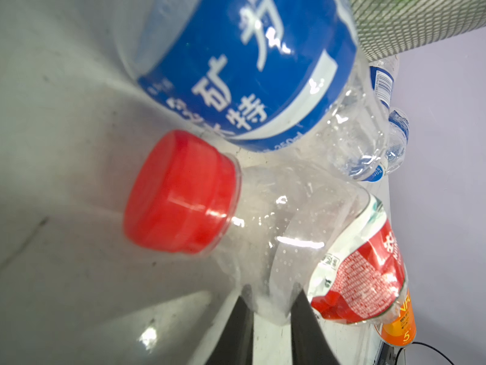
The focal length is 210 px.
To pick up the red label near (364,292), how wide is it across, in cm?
3.1 centimeters
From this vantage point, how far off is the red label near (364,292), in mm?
91 millimeters
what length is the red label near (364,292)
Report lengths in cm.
4.5 centimeters
